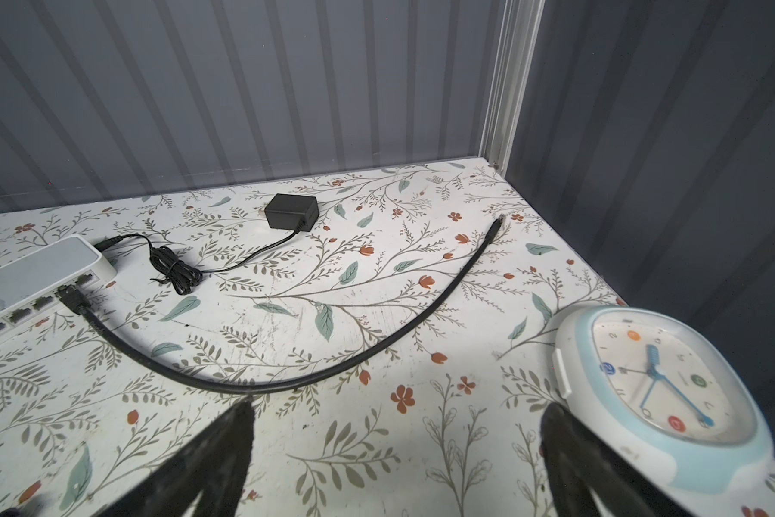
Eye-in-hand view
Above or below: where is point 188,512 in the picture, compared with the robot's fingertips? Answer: Below.
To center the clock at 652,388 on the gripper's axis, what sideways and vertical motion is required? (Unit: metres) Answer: 0.150 m to the right, 0.055 m down.
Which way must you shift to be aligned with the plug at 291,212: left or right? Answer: Left.
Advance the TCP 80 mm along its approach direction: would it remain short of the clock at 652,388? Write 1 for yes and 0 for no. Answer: 0
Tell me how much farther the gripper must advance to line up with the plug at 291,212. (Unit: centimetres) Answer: 24.6 cm.
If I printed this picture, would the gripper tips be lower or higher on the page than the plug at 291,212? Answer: Lower.
